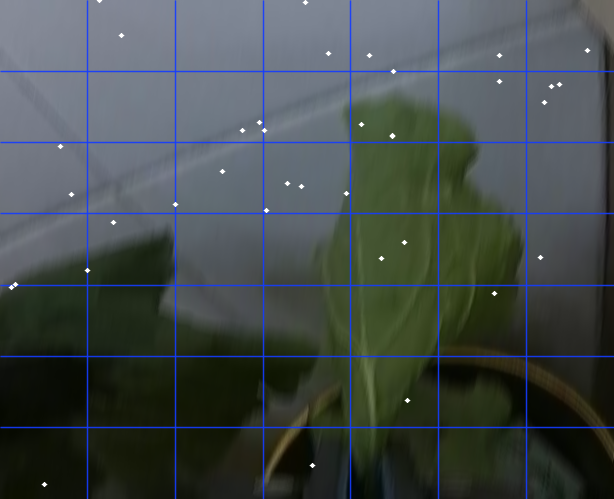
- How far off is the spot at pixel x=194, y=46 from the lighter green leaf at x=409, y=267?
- 15.8 cm
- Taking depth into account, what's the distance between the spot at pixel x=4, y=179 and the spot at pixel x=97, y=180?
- 4.3 cm
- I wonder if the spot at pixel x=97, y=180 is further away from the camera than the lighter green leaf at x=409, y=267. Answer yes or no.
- yes
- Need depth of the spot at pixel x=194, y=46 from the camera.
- 25.5 cm
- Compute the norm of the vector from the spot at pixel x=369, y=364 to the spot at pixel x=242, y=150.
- 19.3 cm
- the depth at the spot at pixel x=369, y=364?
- 12.2 cm
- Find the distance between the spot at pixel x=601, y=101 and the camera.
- 29.7 cm
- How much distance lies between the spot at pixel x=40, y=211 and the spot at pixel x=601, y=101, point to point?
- 26.3 cm
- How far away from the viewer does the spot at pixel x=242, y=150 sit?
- 30.0 cm
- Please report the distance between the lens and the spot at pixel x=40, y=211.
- 31.1 cm
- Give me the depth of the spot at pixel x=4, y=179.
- 29.0 cm
